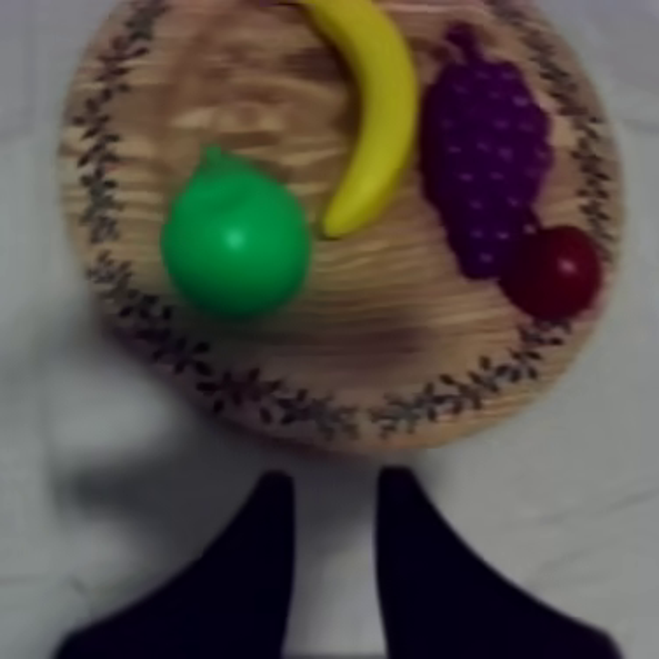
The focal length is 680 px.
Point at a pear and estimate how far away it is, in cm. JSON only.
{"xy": [235, 244], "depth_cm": 26.2}
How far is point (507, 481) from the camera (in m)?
0.338
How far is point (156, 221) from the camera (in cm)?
30.4
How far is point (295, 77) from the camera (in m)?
0.335
